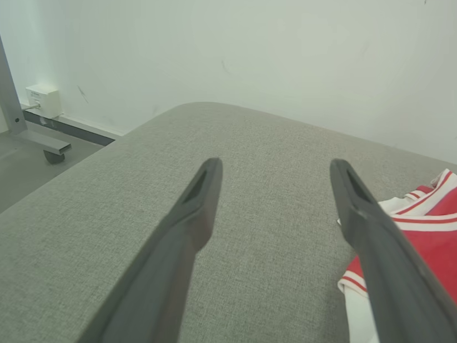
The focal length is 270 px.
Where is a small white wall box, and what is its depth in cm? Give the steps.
Position in the image: (42, 95)
Edges: (41, 84), (47, 117)
Apparent size = √((47 - 41)² + (117 - 84)²) = 34 px
Real size ≈ 10.6 cm
Distance = focal length × real size / apparent size = 270 × 10.6 / 34 = 84.2 cm
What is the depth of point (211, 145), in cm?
37.4
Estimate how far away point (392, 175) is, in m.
0.369
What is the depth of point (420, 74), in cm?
57.6
